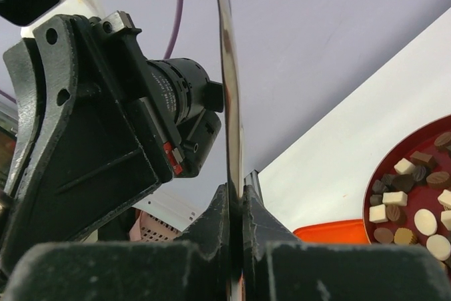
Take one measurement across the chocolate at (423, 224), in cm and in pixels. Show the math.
Actual span ~ 3.0 cm
Edges: (418, 230), (433, 215)
Span in the image = sqrt((433 - 418)**2 + (230 - 215)**2) = 21 px
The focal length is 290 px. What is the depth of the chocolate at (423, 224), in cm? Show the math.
Distance from the camera = focal length * actual span / span in the image = 290 * 3.0 / 21 = 41.4 cm
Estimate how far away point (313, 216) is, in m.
0.613
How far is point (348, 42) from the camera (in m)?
0.725
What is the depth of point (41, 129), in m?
0.133
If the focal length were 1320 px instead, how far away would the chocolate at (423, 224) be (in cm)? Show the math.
Distance from the camera = focal length * actual span / span in the image = 1320 * 3.0 / 21 = 188.6 cm
